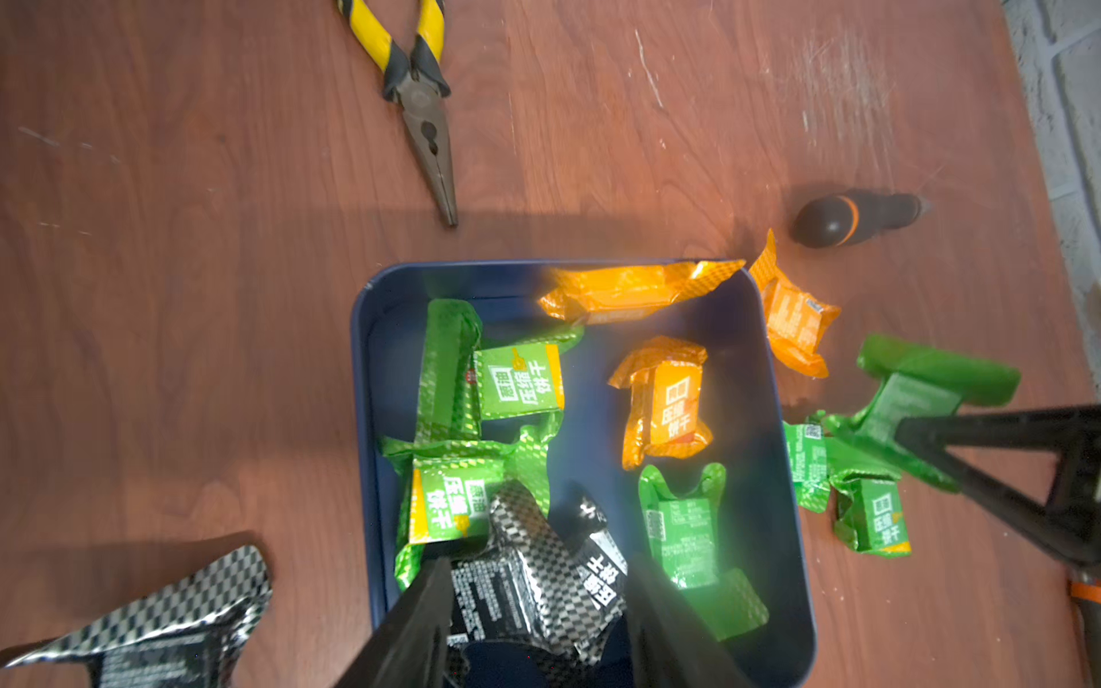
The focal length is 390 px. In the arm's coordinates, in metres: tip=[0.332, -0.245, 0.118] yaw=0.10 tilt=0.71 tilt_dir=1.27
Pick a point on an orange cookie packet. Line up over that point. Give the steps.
Orange cookie packet: at (659, 368)
Going straight down, the gripper lands at: (489, 508)
Error right in the image ≈ 0.087 m
Error up in the image ≈ 0.059 m
Image right, in the arm's axes = (cos(yaw), sin(yaw)) = (cos(0.10), sin(0.10)) = (0.995, 0.100)
Image up, in the arm's axes = (-sin(yaw), cos(yaw)) = (-0.100, 0.995)
Move = error right × image right + error up × image up = 0.087 × (0.995, 0.100) + 0.059 × (-0.100, 0.995) = (0.081, 0.067) m
Target = tip + move = (0.332, -0.245) + (0.081, 0.067) = (0.413, -0.178) m
Distance to move = √(0.081² + 0.067²) = 0.105 m
Lined up to begin with (within 0.02 m)? 0.105 ≥ 0.02, so no
